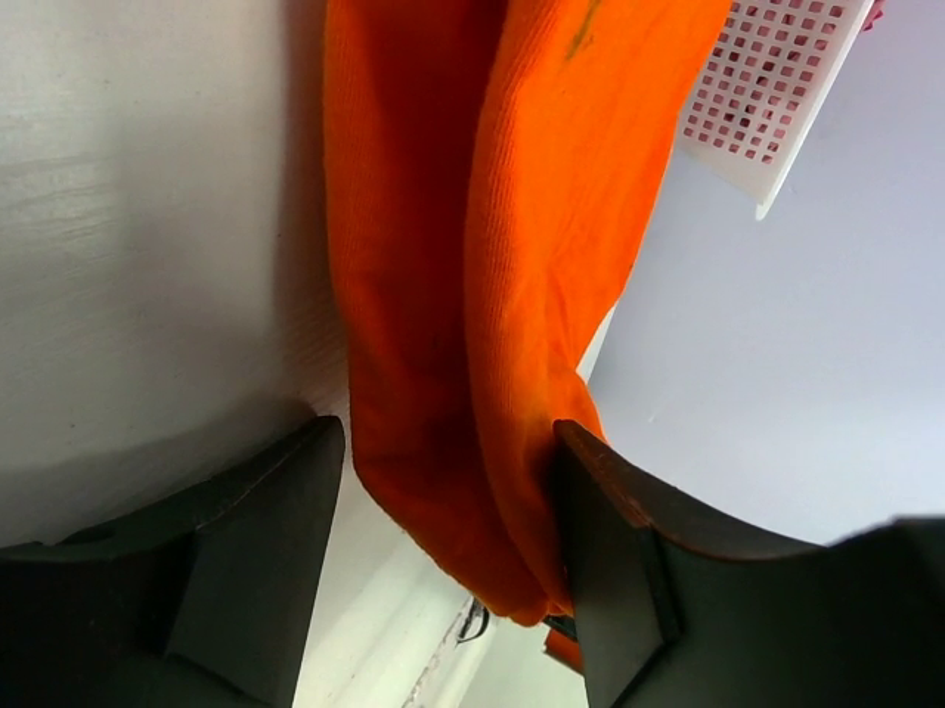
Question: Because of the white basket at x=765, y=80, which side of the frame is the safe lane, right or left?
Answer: left

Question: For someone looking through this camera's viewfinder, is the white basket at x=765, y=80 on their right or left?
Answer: right

